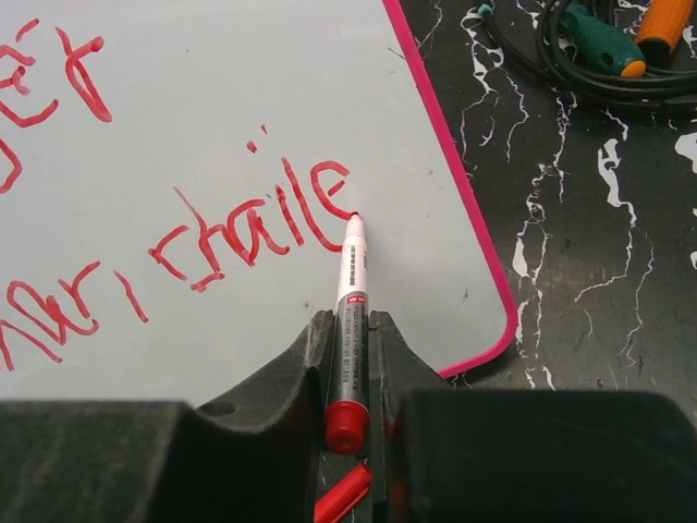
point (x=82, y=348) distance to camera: 249 mm.
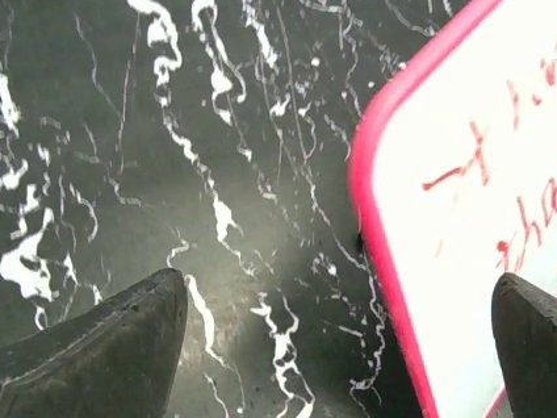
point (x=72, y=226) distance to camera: 382 mm.
